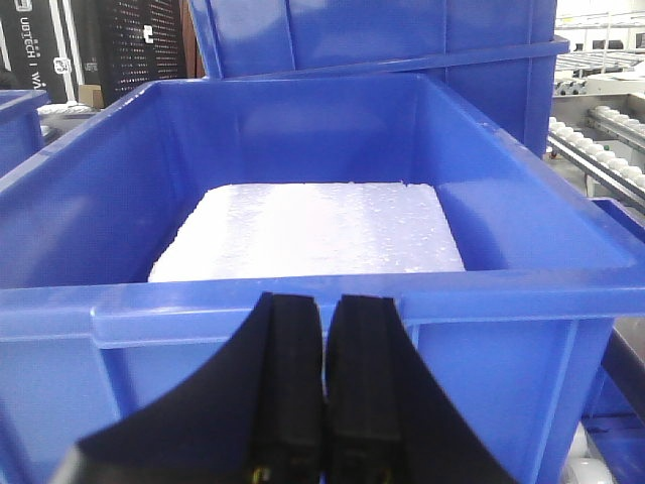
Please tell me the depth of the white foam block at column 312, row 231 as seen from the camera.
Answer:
About 17.4 inches
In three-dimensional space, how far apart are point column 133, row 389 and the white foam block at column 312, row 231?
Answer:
About 9.4 inches
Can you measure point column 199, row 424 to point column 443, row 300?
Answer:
About 5.7 inches
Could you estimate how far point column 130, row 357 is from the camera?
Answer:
About 8.6 inches
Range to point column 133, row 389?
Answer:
About 9.0 inches
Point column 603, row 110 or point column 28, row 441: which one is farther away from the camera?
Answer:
Point column 603, row 110
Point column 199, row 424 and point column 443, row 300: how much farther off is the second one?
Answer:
About 5.1 inches
